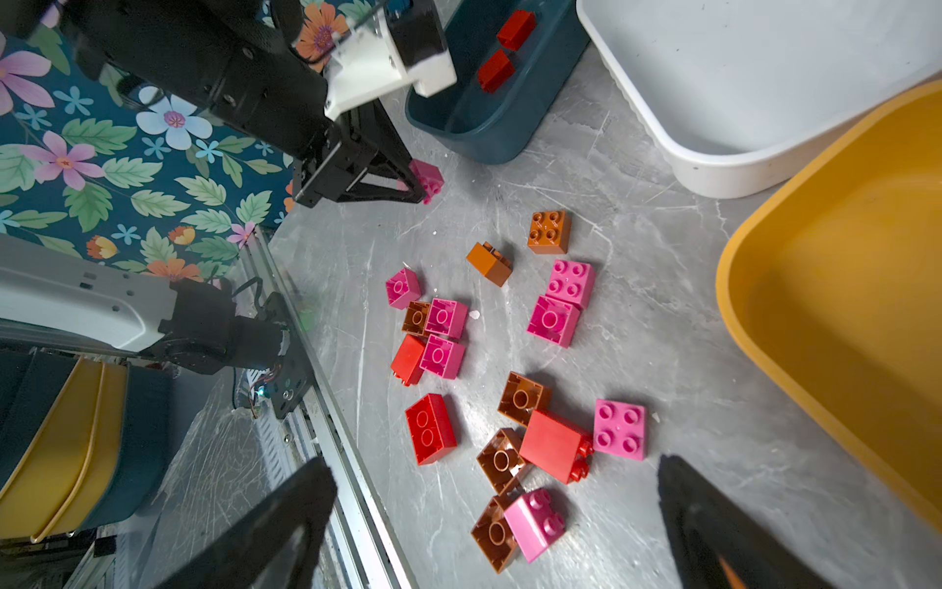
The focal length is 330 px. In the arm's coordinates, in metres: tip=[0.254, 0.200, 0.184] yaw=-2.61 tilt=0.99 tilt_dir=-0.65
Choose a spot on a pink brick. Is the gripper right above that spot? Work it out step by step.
Pink brick: pixel (619, 418)
Where the gripper would land: (614, 461)
Offset right in the image ≈ 0.010 m
Offset up in the image ≈ 0.025 m
Image right, in the arm's axes = (cos(yaw), sin(yaw)) = (cos(-2.61), sin(-2.61)) = (-0.862, -0.507)
Image up, in the arm's axes = (-sin(yaw), cos(yaw)) = (0.507, -0.862)
Move = offset right * image right + offset up * image up = 0.010 * (-0.862, -0.507) + 0.025 * (0.507, -0.862) = (0.004, -0.027) m
Goal = tip + move = (0.254, 0.200) + (0.004, -0.027) = (0.258, 0.173) m
Distance to move = sqrt(0.004^2 + (-0.027)^2) = 0.027 m
Lined up (within 0.02 m)? 0.027 >= 0.02, so no
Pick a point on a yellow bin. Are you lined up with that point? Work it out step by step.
Yellow bin: pixel (829, 275)
Where the gripper would land: (614, 461)
Offset right in the image ≈ 0.141 m
Offset up in the image ≈ 0.097 m
Image right, in the arm's axes = (cos(yaw), sin(yaw)) = (cos(-2.61), sin(-2.61)) = (-0.862, -0.507)
Image up, in the arm's axes = (-sin(yaw), cos(yaw)) = (0.507, -0.862)
Move = offset right * image right + offset up * image up = 0.141 * (-0.862, -0.507) + 0.097 * (0.507, -0.862) = (-0.072, -0.155) m
Goal = tip + move = (0.254, 0.200) + (-0.072, -0.155) = (0.182, 0.045) m
Distance to move = sqrt((-0.072)^2 + (-0.155)^2) = 0.171 m
Lined up (within 0.02 m)? 0.171 >= 0.02, so no
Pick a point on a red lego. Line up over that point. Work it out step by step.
Red lego: pixel (427, 415)
Where the gripper would land: (614, 461)
Offset right in the image ≈ -0.154 m
Offset up in the image ≈ 0.032 m
Image right, in the arm's axes = (cos(yaw), sin(yaw)) = (cos(-2.61), sin(-2.61)) = (-0.862, -0.507)
Image up, in the arm's axes = (-sin(yaw), cos(yaw)) = (0.507, -0.862)
Move = offset right * image right + offset up * image up = -0.154 * (-0.862, -0.507) + 0.032 * (0.507, -0.862) = (0.149, 0.050) m
Goal = tip + move = (0.254, 0.200) + (0.149, 0.050) = (0.403, 0.250) m
Distance to move = sqrt(0.149^2 + 0.050^2) = 0.157 m
Lined up before moving (within 0.02 m)? 0.157 >= 0.02, so no
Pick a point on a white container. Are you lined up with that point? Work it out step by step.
White container: pixel (744, 80)
Where the gripper would land: (614, 461)
Offset right in the image ≈ 0.139 m
Offset up in the image ≈ 0.256 m
Image right, in the arm's axes = (cos(yaw), sin(yaw)) = (cos(-2.61), sin(-2.61)) = (-0.862, -0.507)
Image up, in the arm's axes = (-sin(yaw), cos(yaw)) = (0.507, -0.862)
Move = offset right * image right + offset up * image up = 0.139 * (-0.862, -0.507) + 0.256 * (0.507, -0.862) = (0.010, -0.291) m
Goal = tip + move = (0.254, 0.200) + (0.010, -0.291) = (0.264, -0.091) m
Distance to move = sqrt(0.010^2 + (-0.291)^2) = 0.291 m
Lined up (within 0.02 m)? 0.291 >= 0.02, so no
